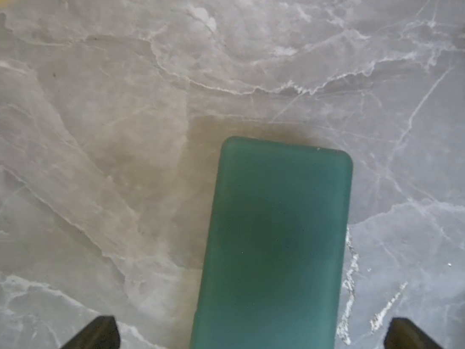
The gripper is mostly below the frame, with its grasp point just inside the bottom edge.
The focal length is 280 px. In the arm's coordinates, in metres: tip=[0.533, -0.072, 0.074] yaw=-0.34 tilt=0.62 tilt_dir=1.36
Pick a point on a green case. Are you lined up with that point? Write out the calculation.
Green case: pixel (274, 278)
Spot straight below the gripper: (254, 296)
Offset right in the picture: about 0.010 m
Offset up in the picture: about 0.008 m
Picture right, in the arm's axes = (cos(yaw), sin(yaw)) = (cos(-0.34), sin(-0.34)) = (0.943, -0.333)
Picture up, in the arm's axes = (-sin(yaw), cos(yaw)) = (0.333, 0.943)
Move = offset right * picture right + offset up * picture up = 0.010 * (0.943, -0.333) + 0.008 * (0.333, 0.943) = (0.012, 0.004) m
Target = tip + move = (0.533, -0.072) + (0.012, 0.004) = (0.545, -0.068) m
Length of the move = sqrt(0.012^2 + 0.004^2) = 0.013 m
Lined up (within 0.02 m)? 0.013 < 0.02, so yes
